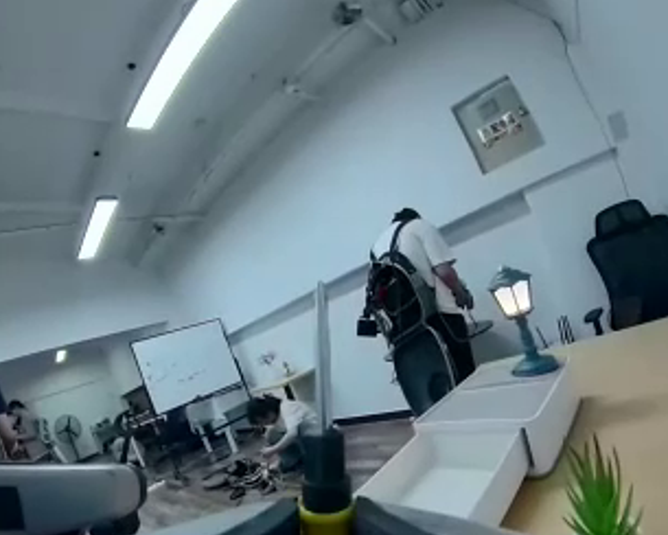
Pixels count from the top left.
[request] Need depth of point 298,371 from the camera. (in m) Roughly is fine. Reply in plain English.
[reply] Looks like 3.6 m.
[request] Find the depth of point 99,174. (in m) Roughly is fine. Reply in plain English.
[reply] I'd say 2.9 m.
[request] Please tell me the depth of point 145,277 as seen from the camera. (in m) Roughly is fine. Reply in plain English.
[reply] Roughly 4.9 m.
[request] how far away is point 84,169 from the camera in this shot
(in m) Roughly is fine. Reply in plain English.
[reply] Approximately 2.9 m.
